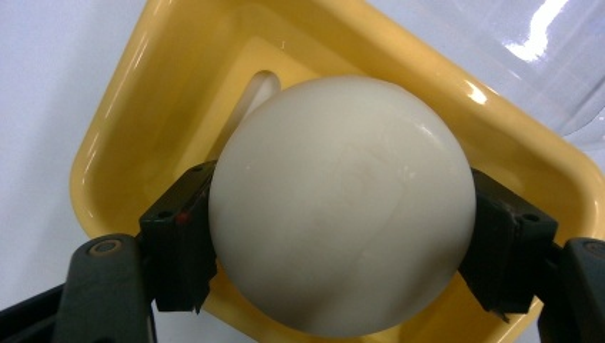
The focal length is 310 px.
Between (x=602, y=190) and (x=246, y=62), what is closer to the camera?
(x=602, y=190)

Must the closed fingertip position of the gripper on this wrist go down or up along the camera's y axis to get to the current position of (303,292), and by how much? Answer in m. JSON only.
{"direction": "down", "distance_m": 0.022}

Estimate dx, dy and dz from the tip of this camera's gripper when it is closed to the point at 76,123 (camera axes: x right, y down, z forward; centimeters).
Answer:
(-9.8, -2.6, 0.7)

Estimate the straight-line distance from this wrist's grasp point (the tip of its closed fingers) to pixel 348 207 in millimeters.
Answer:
43

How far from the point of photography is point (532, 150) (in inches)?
3.11

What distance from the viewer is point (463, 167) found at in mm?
72

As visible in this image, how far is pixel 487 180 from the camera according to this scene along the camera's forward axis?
0.081m

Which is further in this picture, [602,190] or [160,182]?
[160,182]

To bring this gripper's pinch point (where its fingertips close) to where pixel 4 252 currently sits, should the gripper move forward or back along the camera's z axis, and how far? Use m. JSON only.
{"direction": "forward", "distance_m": 0.022}

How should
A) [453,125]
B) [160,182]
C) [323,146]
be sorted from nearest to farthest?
1. [323,146]
2. [453,125]
3. [160,182]

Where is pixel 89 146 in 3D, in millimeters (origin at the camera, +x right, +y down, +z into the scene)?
(-57, -7, 81)

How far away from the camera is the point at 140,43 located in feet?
0.252

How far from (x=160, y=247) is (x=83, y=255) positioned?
0.048ft

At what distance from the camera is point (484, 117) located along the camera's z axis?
3.07 inches

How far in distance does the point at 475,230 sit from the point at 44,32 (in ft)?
0.521

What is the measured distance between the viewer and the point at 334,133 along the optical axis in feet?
0.225

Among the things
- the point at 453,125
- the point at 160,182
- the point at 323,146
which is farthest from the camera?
the point at 160,182

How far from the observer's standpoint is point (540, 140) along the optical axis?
7.7cm

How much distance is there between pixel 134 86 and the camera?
80 mm

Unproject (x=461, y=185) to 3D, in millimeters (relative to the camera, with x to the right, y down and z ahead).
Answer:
(37, 3, 72)

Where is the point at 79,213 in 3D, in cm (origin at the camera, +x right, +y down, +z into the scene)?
(-6.2, 1.2, 8.5)

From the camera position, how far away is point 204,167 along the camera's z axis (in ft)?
0.321

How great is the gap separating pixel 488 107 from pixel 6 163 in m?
0.175

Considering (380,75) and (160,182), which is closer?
(380,75)

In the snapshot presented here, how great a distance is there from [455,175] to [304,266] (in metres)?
0.041

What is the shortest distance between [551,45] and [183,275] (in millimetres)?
132

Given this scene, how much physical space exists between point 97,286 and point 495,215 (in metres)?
0.084
